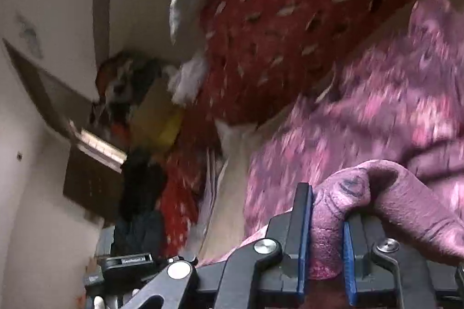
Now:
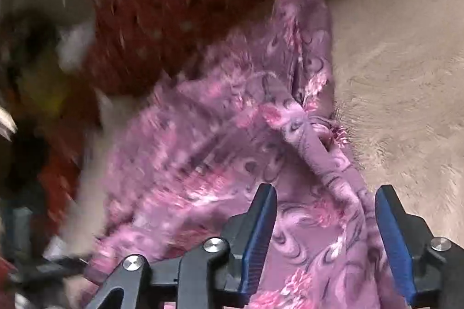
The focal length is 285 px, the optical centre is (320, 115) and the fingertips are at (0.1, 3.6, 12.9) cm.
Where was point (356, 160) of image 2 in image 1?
out of view
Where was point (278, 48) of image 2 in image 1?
[432, 61]
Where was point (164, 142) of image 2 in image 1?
[316, 163]
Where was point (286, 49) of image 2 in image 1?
[442, 62]
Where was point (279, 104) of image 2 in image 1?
[446, 115]
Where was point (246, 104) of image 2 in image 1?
[411, 118]
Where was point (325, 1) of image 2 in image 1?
[458, 12]
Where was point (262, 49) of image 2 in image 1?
[414, 64]
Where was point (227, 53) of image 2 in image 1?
[369, 72]
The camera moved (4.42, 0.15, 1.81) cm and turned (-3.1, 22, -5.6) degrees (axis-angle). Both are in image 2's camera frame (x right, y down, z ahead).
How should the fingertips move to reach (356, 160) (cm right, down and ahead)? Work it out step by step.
In image 1: out of view, so can't triangulate
Estimated depth ≈ 17.6 cm
Right of the camera = (x - centre x) * depth / focal length = (356 - 320) * 17.6 / 285 = 2.2 cm
Down from the camera = (y - centre y) * depth / focal length = (160 - 115) * 17.6 / 285 = 2.8 cm
Offset = (right, down, depth) - fingertips = (2.2, 2.8, 17.6) - (0.1, 3.6, 12.9) = (2.1, -0.8, 4.7) cm
Between the fingers? no
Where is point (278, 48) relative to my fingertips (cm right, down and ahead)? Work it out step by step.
In image 1: (432, 61)
Lens distortion: too large to triangulate
Estimated depth ≈ 24.1 cm
Right of the camera ≈ -3.6 cm
Down from the camera ≈ -5.9 cm
Offset = (right, down, depth) - fingertips = (-3.6, -5.9, 24.1) - (0.1, 3.6, 12.9) = (-3.7, -9.5, 11.2) cm
Between the fingers? no
